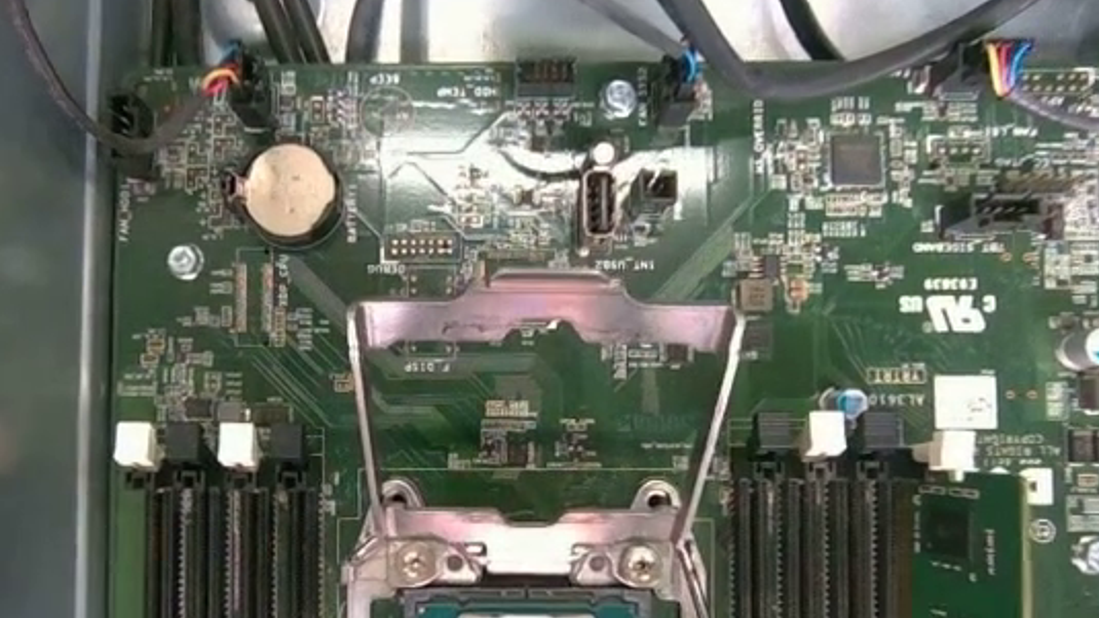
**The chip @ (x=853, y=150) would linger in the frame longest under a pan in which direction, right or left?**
right

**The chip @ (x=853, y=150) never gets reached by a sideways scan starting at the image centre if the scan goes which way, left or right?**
left

